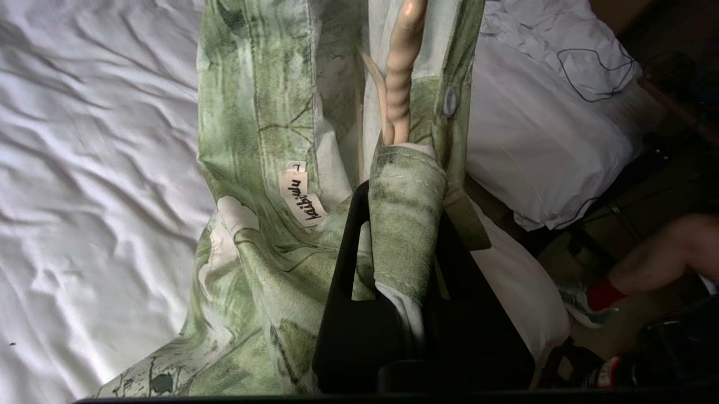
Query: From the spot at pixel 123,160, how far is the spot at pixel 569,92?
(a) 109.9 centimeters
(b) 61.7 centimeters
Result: a
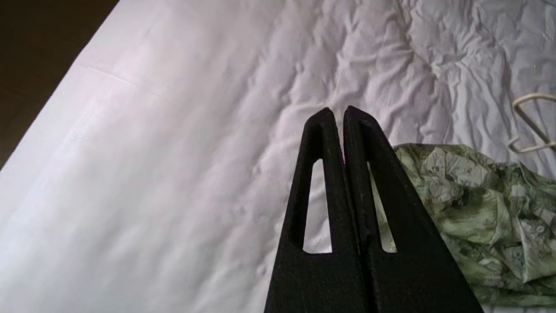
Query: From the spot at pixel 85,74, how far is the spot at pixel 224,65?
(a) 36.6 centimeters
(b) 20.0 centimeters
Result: b
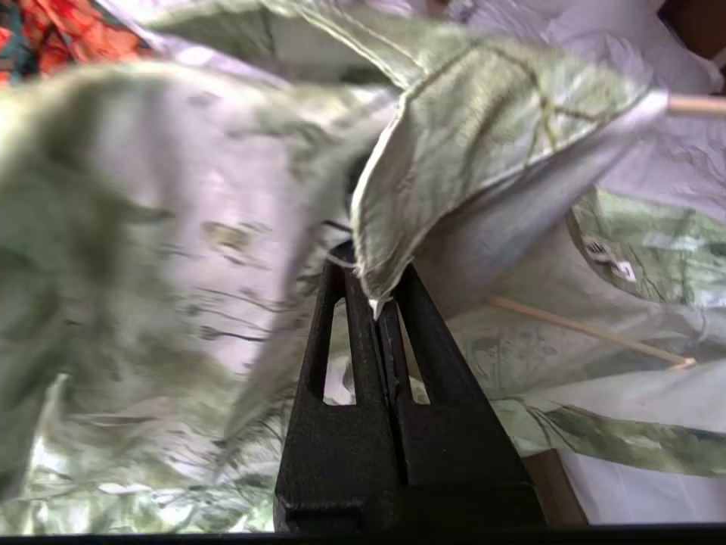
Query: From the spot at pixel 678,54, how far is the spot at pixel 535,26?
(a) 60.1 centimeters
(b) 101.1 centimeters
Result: a
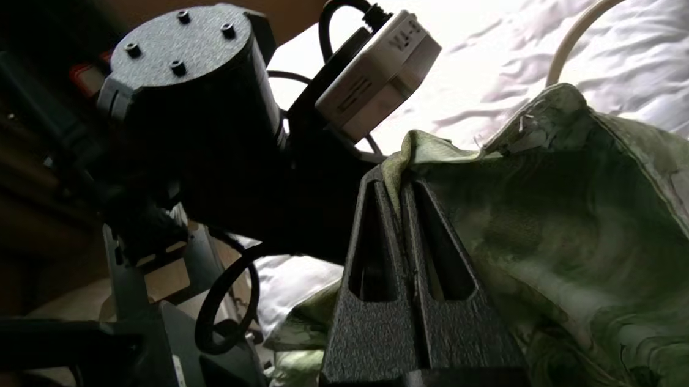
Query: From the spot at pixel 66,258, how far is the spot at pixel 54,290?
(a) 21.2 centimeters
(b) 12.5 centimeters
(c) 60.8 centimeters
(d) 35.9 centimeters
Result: b
